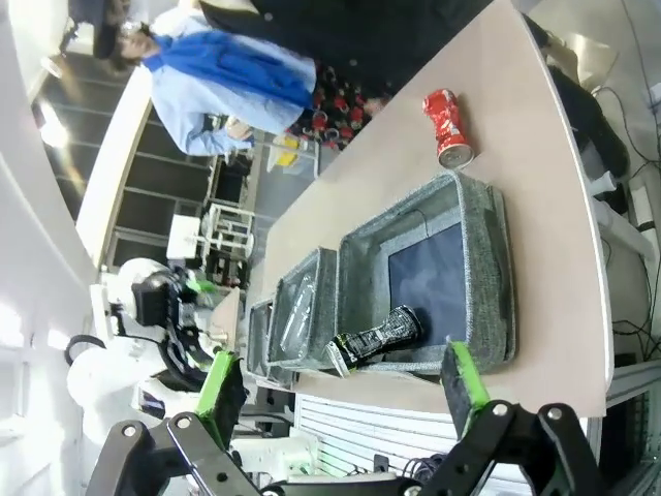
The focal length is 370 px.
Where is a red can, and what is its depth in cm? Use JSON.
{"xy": [446, 126], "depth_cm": 49.5}
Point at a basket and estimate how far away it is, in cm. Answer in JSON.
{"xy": [485, 268], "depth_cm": 37.6}
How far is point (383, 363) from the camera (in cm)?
46.5
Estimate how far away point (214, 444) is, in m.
0.085
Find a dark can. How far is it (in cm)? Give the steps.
Position in the image: (377, 335)
Opposite edges: (331, 361), (417, 317)
Size in the image = sqrt((417 - 331)^2 + (361 - 317)^2) = 97 px
Actual size: about 13.3 cm
Depth = focal length * actual size / size in the image = 370 * 13.3 / 97 = 50.7 cm
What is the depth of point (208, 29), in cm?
118.6
